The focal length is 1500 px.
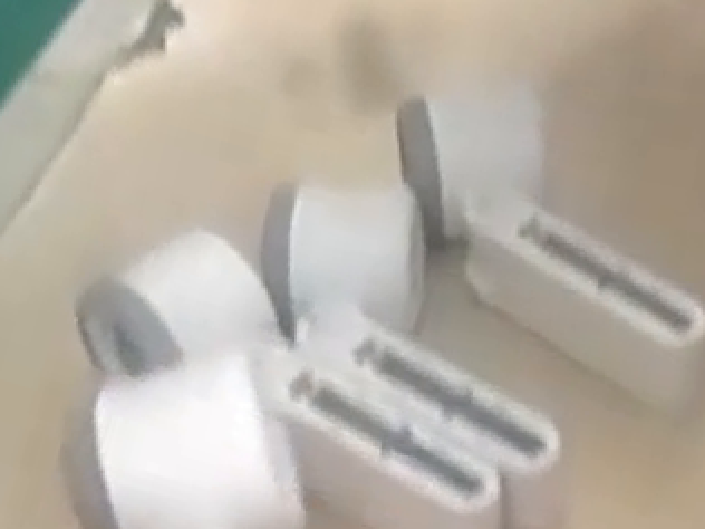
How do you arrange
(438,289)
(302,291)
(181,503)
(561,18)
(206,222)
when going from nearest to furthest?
(181,503), (302,291), (438,289), (206,222), (561,18)

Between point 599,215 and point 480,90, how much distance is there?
0.10m

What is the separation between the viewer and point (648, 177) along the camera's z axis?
0.62m

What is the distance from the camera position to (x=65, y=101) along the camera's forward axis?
68.7 cm

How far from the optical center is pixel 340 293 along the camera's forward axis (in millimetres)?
527

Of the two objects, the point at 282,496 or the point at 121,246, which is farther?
the point at 121,246

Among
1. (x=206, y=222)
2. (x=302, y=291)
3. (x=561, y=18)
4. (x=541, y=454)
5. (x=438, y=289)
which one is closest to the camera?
(x=541, y=454)

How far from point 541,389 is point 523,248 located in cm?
5.3

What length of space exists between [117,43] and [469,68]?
0.563 feet

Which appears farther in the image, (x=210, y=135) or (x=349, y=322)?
(x=210, y=135)

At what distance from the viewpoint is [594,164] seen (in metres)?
0.64

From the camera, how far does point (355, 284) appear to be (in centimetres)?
53.1

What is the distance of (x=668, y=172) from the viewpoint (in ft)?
2.05

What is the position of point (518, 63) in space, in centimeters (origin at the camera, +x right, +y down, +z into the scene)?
(7.7, -9.3, 69.9)

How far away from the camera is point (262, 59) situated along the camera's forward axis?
0.69 meters

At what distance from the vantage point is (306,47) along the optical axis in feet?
2.32

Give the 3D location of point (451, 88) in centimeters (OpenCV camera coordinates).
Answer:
(4.6, -8.1, 69.1)

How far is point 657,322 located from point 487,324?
0.267 ft

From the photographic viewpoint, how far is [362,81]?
0.69m

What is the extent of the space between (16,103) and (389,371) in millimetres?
281

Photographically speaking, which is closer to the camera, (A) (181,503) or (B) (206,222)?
(A) (181,503)

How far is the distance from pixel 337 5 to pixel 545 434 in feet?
1.10

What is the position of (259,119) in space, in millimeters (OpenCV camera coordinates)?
(-42, -65, 672)
